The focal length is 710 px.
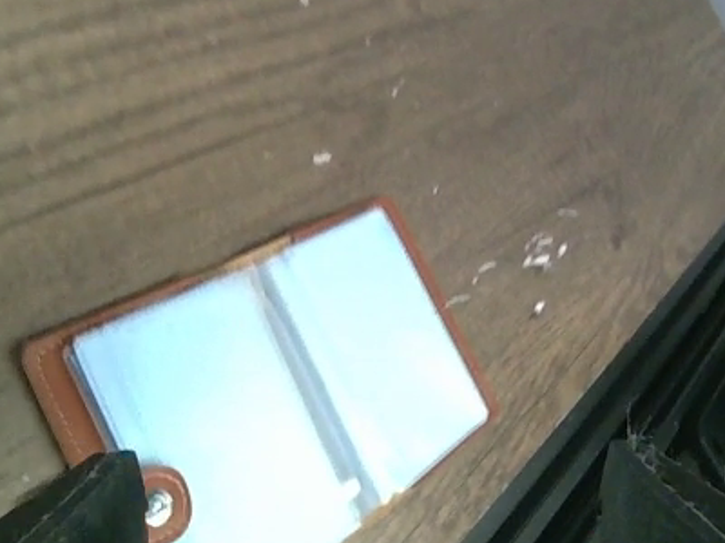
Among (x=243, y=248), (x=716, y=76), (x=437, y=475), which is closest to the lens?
(x=243, y=248)

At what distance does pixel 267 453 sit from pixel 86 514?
154 millimetres

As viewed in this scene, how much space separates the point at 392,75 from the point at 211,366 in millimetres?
173

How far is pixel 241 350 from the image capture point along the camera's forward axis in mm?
234

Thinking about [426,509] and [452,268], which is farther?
[452,268]

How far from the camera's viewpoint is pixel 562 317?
0.35 m

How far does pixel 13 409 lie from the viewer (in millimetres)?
200

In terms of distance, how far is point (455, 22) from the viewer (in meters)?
0.37

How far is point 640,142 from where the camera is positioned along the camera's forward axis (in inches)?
17.72

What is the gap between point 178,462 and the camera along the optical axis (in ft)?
0.69

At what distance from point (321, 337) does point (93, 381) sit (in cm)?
8.0

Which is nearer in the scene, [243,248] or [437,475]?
[243,248]

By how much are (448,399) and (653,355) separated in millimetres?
169

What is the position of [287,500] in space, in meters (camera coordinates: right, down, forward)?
(-0.024, 0.072, 0.228)

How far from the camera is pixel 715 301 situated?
445 mm

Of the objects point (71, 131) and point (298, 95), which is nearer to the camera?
point (71, 131)

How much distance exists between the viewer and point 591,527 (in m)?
0.32

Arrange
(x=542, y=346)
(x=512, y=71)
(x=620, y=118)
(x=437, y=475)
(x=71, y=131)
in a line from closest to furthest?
(x=71, y=131) < (x=437, y=475) < (x=542, y=346) < (x=512, y=71) < (x=620, y=118)

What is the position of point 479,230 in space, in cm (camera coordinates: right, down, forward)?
(5.5, -1.9, 33.5)

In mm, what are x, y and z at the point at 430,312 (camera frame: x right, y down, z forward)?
(27, 16, 284)

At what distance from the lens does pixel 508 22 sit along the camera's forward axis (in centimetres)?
40.1

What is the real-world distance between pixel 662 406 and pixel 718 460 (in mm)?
40
